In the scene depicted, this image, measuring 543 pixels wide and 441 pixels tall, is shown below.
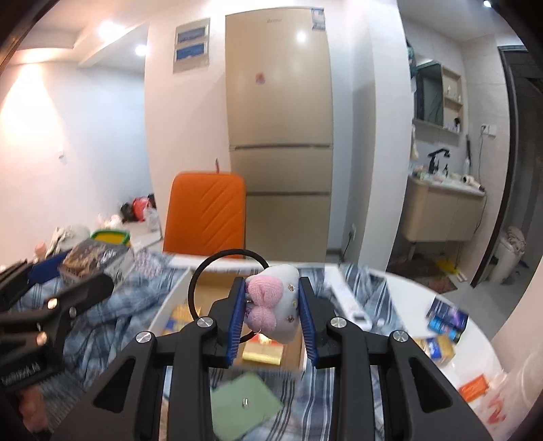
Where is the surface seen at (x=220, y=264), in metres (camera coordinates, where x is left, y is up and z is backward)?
(0.126, -0.089, -0.498)

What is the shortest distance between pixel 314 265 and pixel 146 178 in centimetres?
335.5

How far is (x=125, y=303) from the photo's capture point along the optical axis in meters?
0.32

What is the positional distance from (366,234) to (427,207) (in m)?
0.46

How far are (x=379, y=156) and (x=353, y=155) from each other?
0.40m

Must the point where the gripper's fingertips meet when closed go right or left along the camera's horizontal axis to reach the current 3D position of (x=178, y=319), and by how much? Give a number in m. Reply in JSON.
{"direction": "left", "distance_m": 0.160}

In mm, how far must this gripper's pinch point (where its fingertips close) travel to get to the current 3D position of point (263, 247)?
1090

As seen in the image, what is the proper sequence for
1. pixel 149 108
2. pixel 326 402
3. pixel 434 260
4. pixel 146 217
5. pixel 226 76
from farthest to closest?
1. pixel 146 217
2. pixel 434 260
3. pixel 149 108
4. pixel 226 76
5. pixel 326 402

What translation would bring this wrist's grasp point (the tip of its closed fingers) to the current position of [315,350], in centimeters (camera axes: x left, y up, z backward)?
(-1.5, -0.7, 6.4)

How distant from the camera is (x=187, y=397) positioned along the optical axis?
0.129 ft

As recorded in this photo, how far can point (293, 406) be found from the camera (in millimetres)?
193

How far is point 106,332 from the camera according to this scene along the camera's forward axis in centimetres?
25.6

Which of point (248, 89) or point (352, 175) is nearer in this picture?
point (248, 89)

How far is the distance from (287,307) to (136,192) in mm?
3506

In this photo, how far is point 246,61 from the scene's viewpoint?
76.8cm

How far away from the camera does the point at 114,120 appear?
2035 millimetres

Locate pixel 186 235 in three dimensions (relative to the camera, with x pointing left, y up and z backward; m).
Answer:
(0.319, -0.025, -0.740)

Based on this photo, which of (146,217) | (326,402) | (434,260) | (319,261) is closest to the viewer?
(326,402)

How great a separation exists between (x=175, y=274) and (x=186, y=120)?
4.620 ft

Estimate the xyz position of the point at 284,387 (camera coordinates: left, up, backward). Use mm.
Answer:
(-18, -217, -225)

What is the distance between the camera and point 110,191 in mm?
2288

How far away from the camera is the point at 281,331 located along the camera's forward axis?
3.82 inches

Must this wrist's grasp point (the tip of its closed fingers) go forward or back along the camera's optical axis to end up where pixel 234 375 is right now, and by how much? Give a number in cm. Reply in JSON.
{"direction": "forward", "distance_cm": 11.4}

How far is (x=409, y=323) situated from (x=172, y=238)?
32.00 inches

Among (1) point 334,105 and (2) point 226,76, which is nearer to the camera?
(2) point 226,76

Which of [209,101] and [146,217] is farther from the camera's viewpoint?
[146,217]

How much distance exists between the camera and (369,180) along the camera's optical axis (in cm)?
109.9
